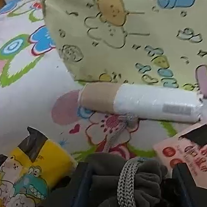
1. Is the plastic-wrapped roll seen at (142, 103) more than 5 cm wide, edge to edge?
No.
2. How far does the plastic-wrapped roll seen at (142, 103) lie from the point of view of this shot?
Approximately 16 cm.
